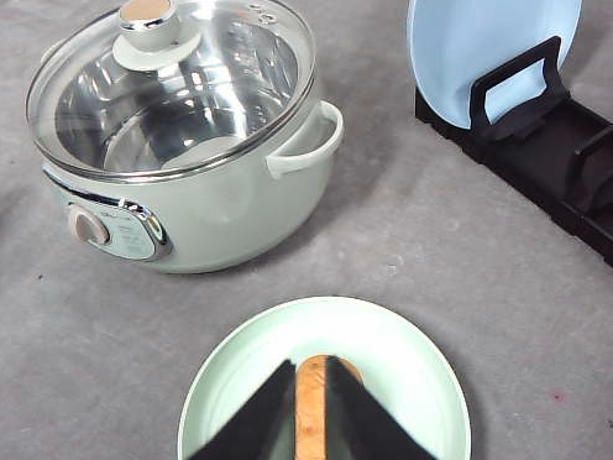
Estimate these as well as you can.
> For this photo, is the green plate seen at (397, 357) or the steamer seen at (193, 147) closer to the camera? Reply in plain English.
Comparing the green plate seen at (397, 357) with the steamer seen at (193, 147), the nearer to the camera is the green plate.
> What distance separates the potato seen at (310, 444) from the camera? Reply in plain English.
The potato seen at (310, 444) is at a depth of 35.0 centimeters.
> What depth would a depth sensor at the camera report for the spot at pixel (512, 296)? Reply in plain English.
The distance from the camera to the spot at pixel (512, 296) is 45.2 centimeters.
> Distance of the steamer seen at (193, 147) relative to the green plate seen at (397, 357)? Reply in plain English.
The distance from the green plate seen at (397, 357) to the steamer seen at (193, 147) is 30.6 centimeters.
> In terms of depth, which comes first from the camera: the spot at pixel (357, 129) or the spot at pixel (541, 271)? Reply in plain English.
Measured from the camera, the closer of the spot at pixel (357, 129) and the spot at pixel (541, 271) is the spot at pixel (541, 271).
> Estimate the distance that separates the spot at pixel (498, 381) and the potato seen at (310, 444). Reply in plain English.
As the crow flies, the spot at pixel (498, 381) to the potato seen at (310, 444) is 15.3 centimeters.
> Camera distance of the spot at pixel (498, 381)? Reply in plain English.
As far as I can tell, the spot at pixel (498, 381) is 41.0 centimeters from the camera.
